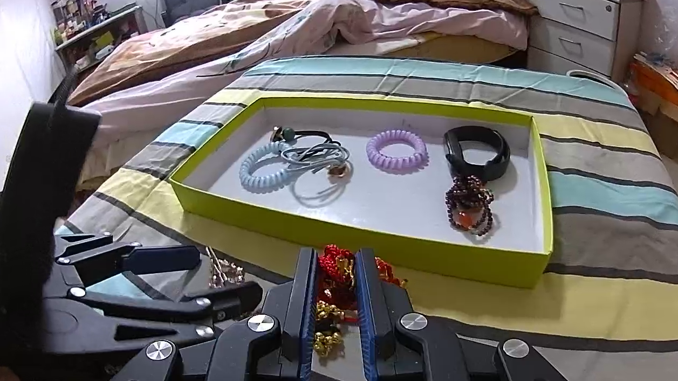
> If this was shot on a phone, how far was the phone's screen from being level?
around 49°
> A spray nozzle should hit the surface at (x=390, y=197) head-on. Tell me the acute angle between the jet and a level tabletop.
around 89°
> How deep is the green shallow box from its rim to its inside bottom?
around 31 millimeters
